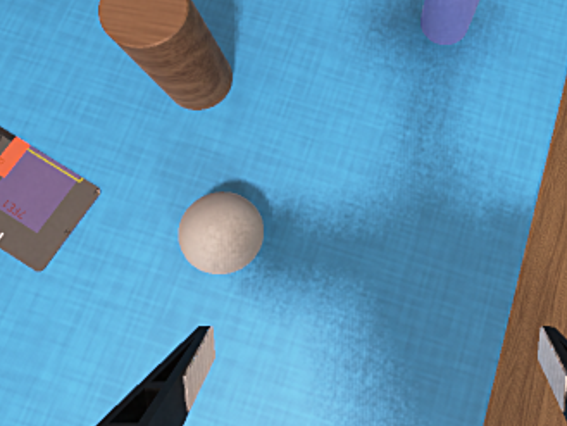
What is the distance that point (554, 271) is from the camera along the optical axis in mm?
1111

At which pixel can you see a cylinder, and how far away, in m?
[166,37], 0.245 m

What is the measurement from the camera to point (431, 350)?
0.959ft

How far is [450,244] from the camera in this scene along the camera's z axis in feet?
0.978

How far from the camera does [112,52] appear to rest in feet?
1.127

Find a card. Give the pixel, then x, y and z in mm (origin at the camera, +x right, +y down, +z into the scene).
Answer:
(9,194), at (-149, -13, 338)

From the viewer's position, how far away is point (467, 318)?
29.1cm

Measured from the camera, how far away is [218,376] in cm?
30.8

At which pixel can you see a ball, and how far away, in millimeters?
(221, 233), 275 millimeters

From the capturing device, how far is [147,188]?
328 millimetres
